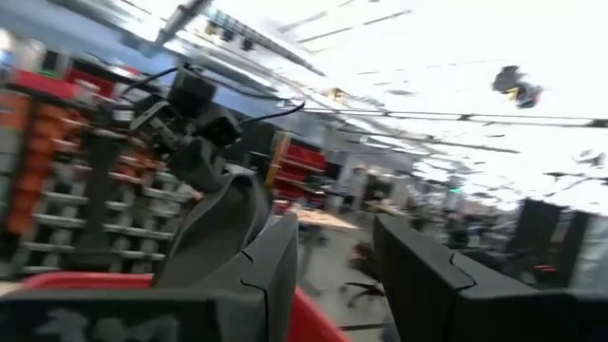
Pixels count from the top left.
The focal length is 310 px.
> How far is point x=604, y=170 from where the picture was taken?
353.7 cm
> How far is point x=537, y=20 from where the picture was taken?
312.9 cm
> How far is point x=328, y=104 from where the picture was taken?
514.5 cm
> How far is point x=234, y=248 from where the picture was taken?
34.3 cm
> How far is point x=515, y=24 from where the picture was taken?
324.9 cm
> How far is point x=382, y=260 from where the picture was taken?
9.4 cm
